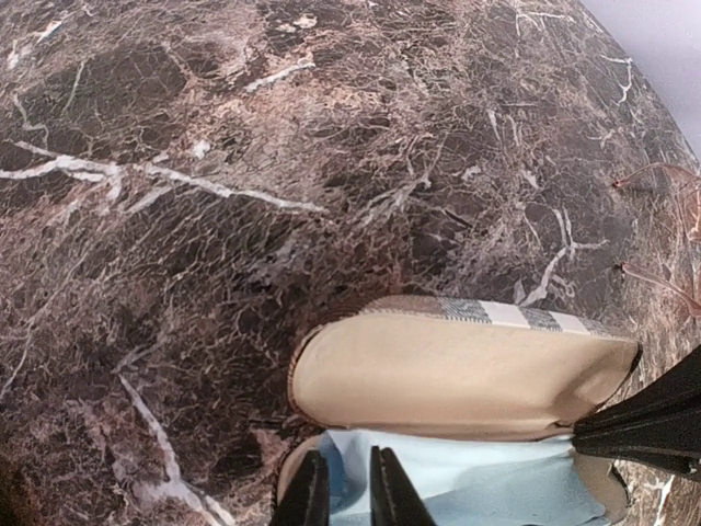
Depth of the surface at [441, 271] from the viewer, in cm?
About 16.8 cm.

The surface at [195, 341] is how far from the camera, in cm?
About 13.1 cm.

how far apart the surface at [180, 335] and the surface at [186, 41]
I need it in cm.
About 15.3 cm.

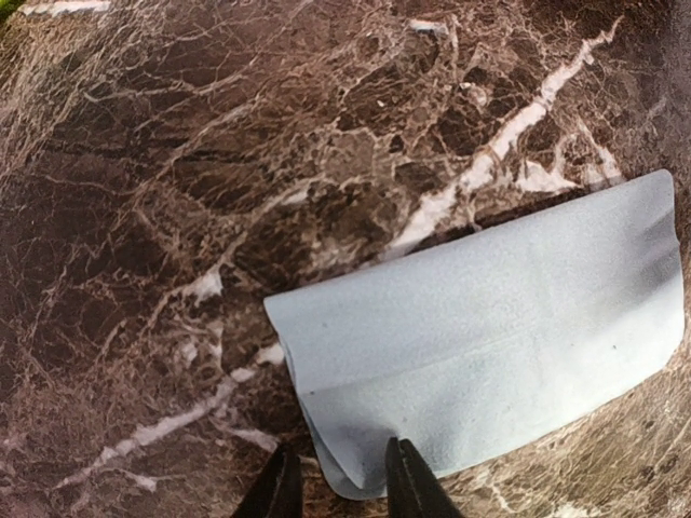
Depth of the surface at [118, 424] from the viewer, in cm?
About 9.4 cm.

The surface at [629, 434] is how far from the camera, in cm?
About 9.7 cm.

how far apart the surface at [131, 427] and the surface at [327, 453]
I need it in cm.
About 6.0 cm.

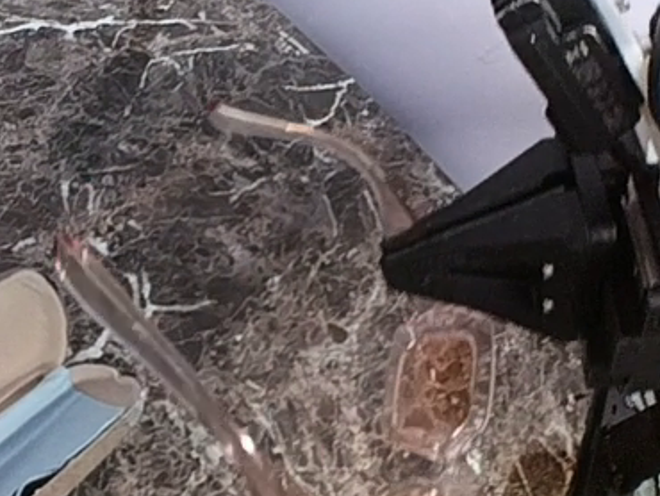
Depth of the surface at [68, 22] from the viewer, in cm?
About 44.0 cm.

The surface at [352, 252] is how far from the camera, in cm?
About 47.5 cm.

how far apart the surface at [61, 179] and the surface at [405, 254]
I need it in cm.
About 23.6 cm.

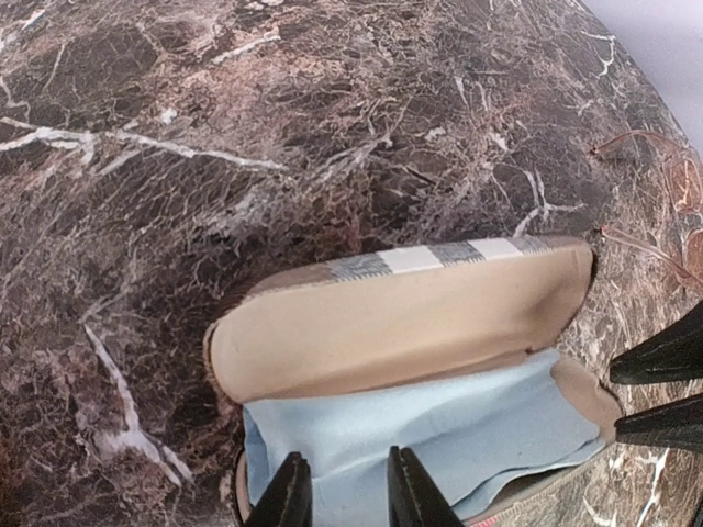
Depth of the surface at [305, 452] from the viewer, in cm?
About 10.8 cm.

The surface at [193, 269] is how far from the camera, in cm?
About 14.0 cm.

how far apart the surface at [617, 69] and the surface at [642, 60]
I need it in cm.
About 10.9 cm.

